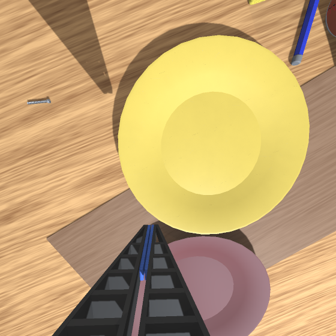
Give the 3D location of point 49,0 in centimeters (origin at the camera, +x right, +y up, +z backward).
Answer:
(-13.3, 18.8, -16.5)

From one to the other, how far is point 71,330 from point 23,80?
252mm

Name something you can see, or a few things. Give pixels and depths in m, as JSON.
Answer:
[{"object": "plate", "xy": [214, 134], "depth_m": 0.201}, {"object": "bolt", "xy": [38, 102], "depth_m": 0.180}, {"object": "pencil", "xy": [305, 32], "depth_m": 0.181}]

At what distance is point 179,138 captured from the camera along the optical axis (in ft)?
0.653

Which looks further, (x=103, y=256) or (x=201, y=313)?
(x=201, y=313)

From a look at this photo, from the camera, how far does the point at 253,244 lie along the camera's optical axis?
24.5cm

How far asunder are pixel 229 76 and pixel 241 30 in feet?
0.197

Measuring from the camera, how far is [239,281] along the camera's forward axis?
24.9 cm

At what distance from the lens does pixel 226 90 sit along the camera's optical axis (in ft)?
0.624

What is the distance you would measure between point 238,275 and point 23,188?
13.99 inches

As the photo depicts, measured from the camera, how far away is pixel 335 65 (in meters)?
0.200

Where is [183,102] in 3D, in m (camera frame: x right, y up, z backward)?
(0.021, 0.085, -0.190)

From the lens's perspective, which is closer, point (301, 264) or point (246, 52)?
point (246, 52)

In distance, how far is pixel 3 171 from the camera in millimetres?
197

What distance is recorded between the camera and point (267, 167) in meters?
0.210

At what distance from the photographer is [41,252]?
223mm

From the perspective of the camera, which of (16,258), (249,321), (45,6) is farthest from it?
(249,321)

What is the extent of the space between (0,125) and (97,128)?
120 millimetres
